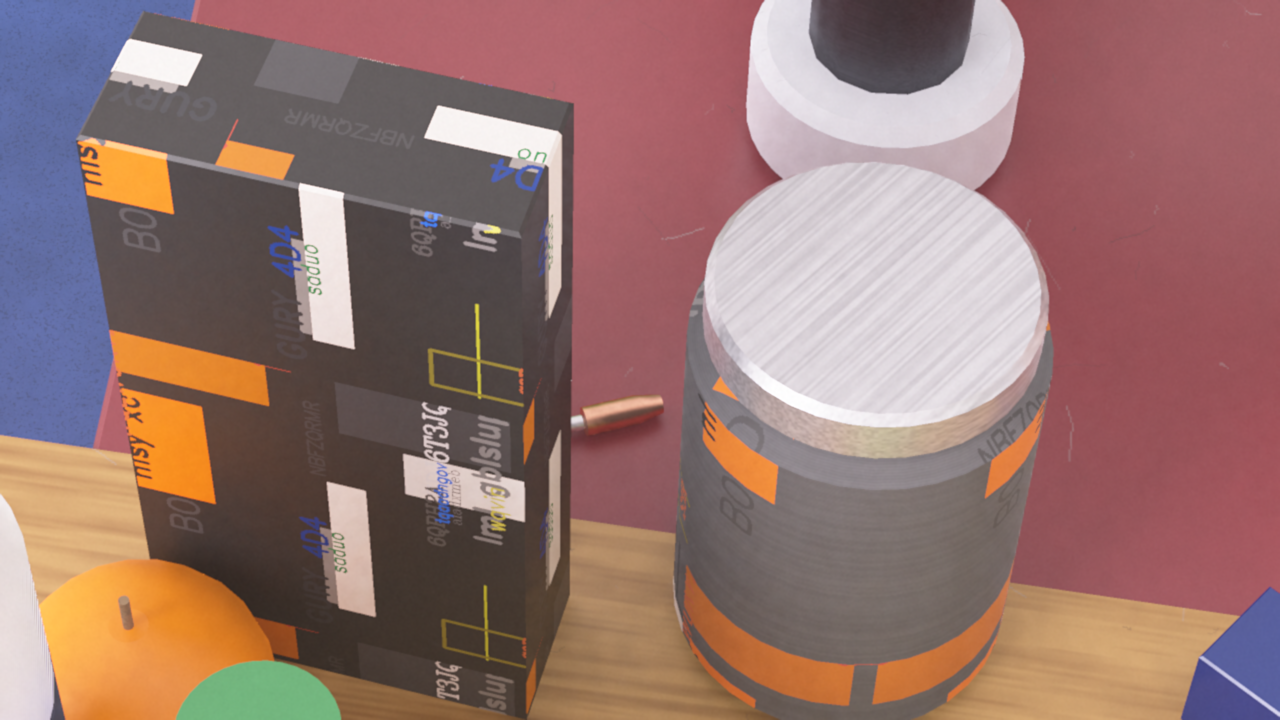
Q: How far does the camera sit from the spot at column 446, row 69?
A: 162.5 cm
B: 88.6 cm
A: B: 88.6 cm
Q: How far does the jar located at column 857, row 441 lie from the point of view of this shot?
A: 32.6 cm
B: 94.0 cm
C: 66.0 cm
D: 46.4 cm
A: C: 66.0 cm
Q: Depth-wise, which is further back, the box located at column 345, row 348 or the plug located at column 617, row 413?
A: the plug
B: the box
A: A: the plug
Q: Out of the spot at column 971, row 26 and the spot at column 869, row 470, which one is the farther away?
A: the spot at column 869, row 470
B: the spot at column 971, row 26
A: B: the spot at column 971, row 26
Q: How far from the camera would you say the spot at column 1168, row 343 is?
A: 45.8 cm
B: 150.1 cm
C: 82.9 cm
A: C: 82.9 cm
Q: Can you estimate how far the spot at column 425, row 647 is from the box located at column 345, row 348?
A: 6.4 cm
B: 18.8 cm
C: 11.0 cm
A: C: 11.0 cm
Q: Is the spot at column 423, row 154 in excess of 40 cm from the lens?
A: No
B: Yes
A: B: Yes
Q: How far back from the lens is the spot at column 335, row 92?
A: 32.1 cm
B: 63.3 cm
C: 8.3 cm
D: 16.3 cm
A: B: 63.3 cm
